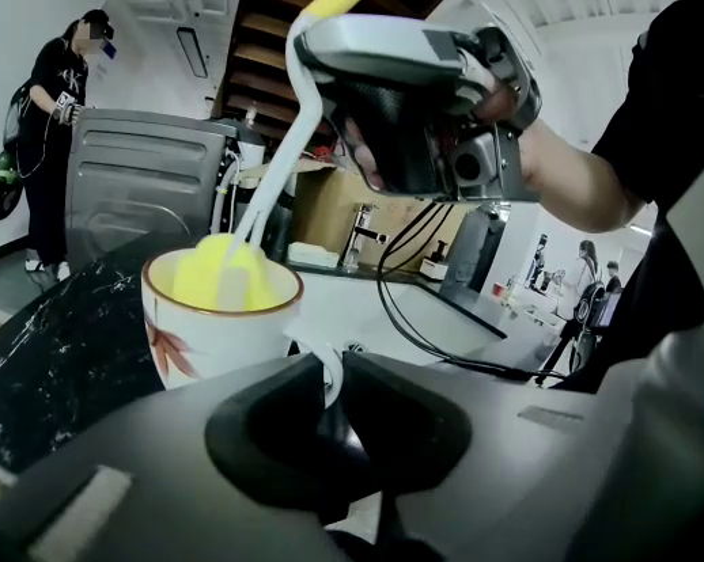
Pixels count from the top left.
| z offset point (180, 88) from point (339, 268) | 119.9 cm. |
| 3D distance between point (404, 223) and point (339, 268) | 25.9 cm. |
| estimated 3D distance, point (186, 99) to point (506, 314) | 475.9 cm. |
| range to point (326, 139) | 205.6 cm. |
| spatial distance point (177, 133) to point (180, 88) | 366.8 cm. |
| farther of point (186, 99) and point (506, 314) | Point (186, 99). |
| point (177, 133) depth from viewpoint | 34.2 cm. |
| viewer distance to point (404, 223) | 60.9 cm. |
